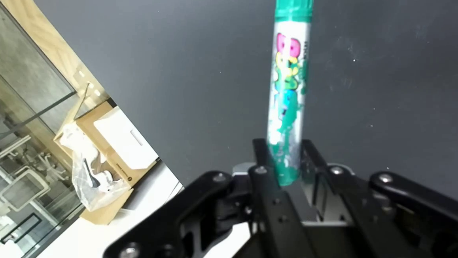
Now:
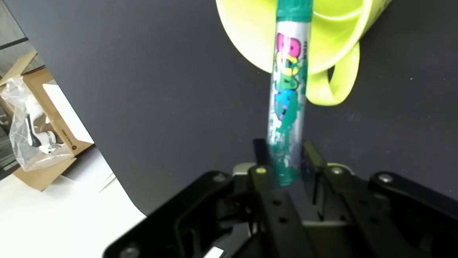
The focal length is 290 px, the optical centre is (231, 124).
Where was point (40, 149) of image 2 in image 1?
[100, 189]
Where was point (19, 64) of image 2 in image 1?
[70, 114]
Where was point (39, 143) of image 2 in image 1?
[98, 183]
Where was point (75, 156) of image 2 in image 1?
[132, 187]
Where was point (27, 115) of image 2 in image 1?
[84, 159]
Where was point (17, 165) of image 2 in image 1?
[82, 209]
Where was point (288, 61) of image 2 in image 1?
moved
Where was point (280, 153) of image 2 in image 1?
moved
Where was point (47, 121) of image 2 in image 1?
[102, 160]
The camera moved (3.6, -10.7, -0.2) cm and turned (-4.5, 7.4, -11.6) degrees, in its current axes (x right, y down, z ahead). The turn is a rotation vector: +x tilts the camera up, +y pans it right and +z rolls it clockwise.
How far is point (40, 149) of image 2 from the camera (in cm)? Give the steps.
Match in image 1: (100, 189)
Lens distortion: small
With the camera's turn undone = (100, 189) rotated by (4.5, -7.4, 11.6) degrees = (45, 136)
Parallax in y = 136 - 149 = -13 px
Pixels from centre = 136 - 124 = 12 px
Depth = (focal length · move down - pixels from centre · move ahead) / parallax = (290 · (-10.7) - 12 · (-0.2)) / (-13) = (-3103 - (-2.4)) / (-13) = -3100.6 / (-13) = 238.5 cm
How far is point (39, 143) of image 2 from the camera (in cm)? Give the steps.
Match in image 1: (98, 183)
Lens distortion: small
With the camera's turn undone = (98, 183) rotated by (4.5, -7.4, 11.6) degrees = (44, 130)
Parallax in y = 130 - 143 = -13 px
Pixels from centre = 130 - 124 = 6 px
Depth = (focal length · move down - pixels from centre · move ahead) / parallax = (290 · (-10.7) - 6 · (-0.2)) / (-13) = (-3103 - (-1.2)) / (-13) = -3101.8 / (-13) = 238.6 cm
